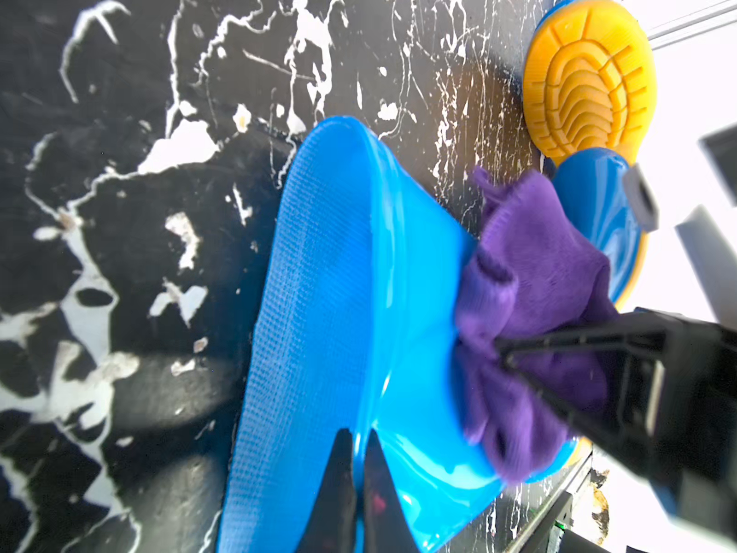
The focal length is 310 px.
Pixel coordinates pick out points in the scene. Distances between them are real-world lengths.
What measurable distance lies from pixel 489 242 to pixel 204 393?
0.464 feet

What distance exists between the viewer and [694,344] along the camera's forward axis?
0.438ft

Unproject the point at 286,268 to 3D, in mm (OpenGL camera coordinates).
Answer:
(-29, 3, -108)

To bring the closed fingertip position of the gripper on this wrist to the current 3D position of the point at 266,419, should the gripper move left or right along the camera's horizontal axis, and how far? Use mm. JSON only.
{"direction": "left", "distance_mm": 31}

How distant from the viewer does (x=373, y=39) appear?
5.62 inches

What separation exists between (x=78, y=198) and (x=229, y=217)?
0.120ft

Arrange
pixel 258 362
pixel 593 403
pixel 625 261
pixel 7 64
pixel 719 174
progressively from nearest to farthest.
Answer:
1. pixel 7 64
2. pixel 258 362
3. pixel 719 174
4. pixel 593 403
5. pixel 625 261

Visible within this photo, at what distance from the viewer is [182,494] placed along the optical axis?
0.304 ft

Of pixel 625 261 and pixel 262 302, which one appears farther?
pixel 625 261

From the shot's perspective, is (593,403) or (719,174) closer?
(719,174)

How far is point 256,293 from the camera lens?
10.7cm

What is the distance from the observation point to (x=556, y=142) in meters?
0.29

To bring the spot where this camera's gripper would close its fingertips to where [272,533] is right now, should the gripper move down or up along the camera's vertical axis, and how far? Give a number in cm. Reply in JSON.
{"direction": "down", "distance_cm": 3.1}

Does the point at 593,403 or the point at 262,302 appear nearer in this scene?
the point at 262,302

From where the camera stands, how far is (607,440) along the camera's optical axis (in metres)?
0.15

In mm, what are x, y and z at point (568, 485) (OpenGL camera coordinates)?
(296, -290, -475)

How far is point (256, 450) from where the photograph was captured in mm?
103

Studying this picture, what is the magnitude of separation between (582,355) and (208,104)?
19.6cm

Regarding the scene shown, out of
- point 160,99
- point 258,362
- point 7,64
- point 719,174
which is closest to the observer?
point 7,64

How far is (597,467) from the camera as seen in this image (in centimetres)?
61.3

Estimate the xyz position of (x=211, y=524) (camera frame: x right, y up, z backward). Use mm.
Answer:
(-51, -75, -99)

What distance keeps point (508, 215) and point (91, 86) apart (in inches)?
6.60

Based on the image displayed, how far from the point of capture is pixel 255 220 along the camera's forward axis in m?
0.10

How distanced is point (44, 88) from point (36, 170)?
0.059 ft

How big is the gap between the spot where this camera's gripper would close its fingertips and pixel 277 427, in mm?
29

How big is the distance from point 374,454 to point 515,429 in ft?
0.37

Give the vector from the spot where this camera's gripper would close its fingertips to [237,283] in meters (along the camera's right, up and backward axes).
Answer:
(-0.040, 0.047, -0.006)
